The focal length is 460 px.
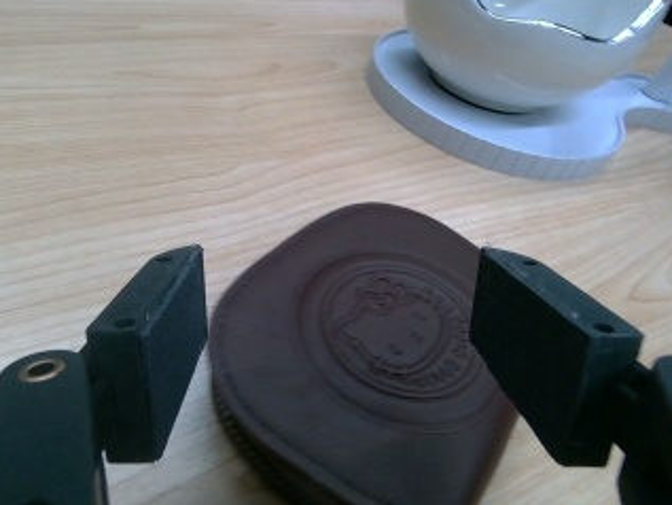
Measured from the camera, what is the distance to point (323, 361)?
0.12 meters

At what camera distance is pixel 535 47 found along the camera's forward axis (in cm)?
23.6

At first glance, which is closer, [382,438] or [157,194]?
[382,438]

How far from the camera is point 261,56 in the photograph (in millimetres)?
298

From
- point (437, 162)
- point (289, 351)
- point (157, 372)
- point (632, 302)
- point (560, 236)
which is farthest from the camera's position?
point (437, 162)

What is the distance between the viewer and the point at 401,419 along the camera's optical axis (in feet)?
0.39

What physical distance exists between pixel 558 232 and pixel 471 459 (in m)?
0.16

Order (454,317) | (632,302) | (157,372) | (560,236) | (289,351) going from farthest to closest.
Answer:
(560,236) > (632,302) > (454,317) > (289,351) > (157,372)

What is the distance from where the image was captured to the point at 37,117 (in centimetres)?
20.4

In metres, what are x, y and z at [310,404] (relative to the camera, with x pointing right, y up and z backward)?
(-0.007, -0.038, -0.115)

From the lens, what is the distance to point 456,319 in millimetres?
144

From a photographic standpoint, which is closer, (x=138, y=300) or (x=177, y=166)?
(x=138, y=300)

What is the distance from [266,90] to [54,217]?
0.15m

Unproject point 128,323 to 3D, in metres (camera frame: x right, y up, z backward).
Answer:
(-0.032, -0.011, -0.068)

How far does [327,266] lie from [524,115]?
0.682 feet

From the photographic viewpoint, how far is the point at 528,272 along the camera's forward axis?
9.0cm

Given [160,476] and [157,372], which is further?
[160,476]

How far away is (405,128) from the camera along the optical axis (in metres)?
0.28

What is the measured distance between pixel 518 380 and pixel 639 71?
1.555 ft

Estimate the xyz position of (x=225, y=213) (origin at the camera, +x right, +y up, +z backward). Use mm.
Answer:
(-47, 17, -192)

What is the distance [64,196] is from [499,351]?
0.555 feet

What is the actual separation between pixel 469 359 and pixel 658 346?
0.12m

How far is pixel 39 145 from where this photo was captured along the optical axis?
0.19 metres
